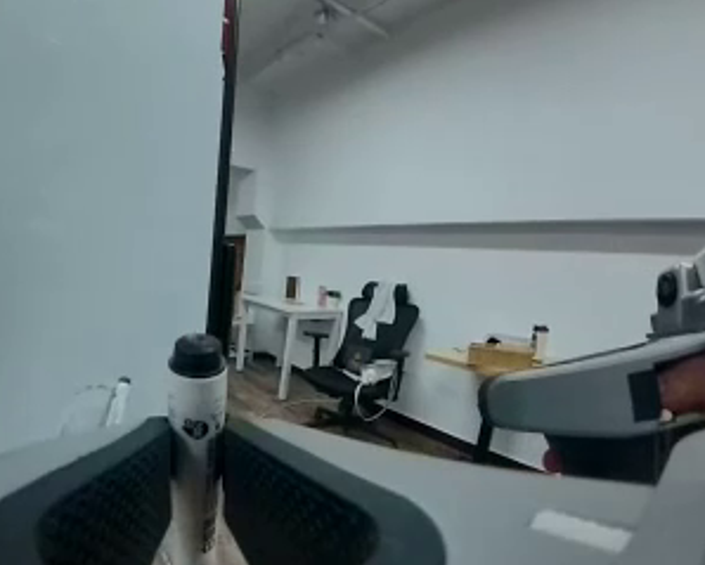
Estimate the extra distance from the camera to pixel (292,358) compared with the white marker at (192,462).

Roughly 334cm.

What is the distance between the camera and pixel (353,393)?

I'd say 227cm.

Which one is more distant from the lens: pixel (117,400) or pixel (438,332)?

Farther: pixel (438,332)

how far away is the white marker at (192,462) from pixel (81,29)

The distance is about 42cm.

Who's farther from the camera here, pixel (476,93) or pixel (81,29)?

Pixel (476,93) is more distant.

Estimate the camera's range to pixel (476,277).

Roughly 265cm from the viewpoint.

